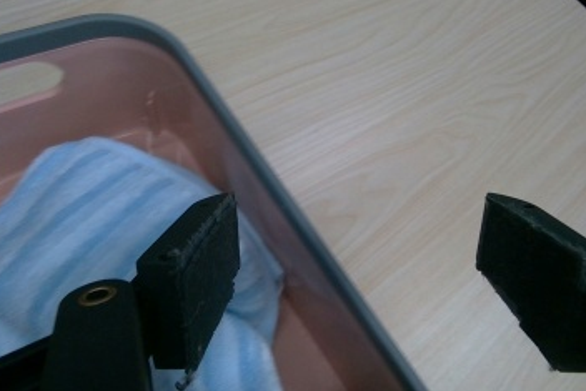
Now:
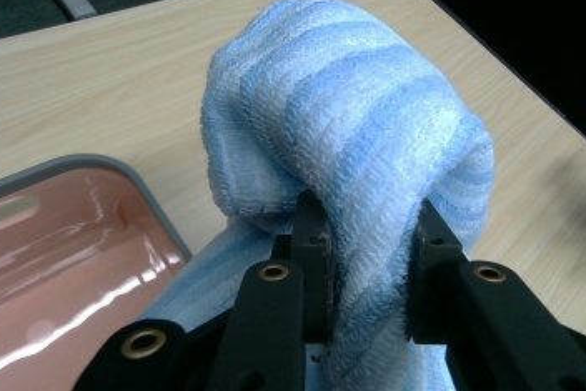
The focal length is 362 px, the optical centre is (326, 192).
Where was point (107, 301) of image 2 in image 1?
hidden
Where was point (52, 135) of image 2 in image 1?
hidden
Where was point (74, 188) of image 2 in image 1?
[105, 63]
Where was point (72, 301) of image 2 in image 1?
hidden
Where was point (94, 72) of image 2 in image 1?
out of view
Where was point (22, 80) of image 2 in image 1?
out of view
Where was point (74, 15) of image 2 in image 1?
out of view
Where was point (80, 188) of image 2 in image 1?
[113, 65]
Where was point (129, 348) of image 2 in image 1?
on the gripper
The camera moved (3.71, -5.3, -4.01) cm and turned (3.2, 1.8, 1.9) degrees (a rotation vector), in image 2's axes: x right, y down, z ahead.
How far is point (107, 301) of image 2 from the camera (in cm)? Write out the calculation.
Same point in image 1: hidden, so can't triangulate
Depth by eye: about 26.8 cm
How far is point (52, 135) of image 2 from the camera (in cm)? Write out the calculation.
Same point in image 1: hidden, so can't triangulate
Depth by eye: about 31.6 cm
